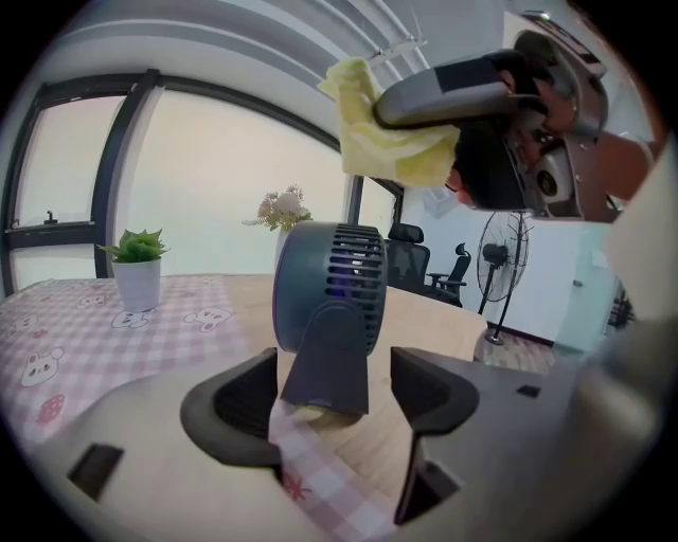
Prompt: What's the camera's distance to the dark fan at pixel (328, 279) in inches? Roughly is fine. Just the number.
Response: 5

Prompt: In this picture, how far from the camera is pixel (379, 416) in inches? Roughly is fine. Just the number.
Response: 5

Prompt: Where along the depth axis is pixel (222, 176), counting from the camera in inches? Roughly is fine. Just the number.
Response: 28

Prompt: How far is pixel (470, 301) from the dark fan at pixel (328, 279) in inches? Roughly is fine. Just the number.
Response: 114

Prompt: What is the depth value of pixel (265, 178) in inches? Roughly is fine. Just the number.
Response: 35

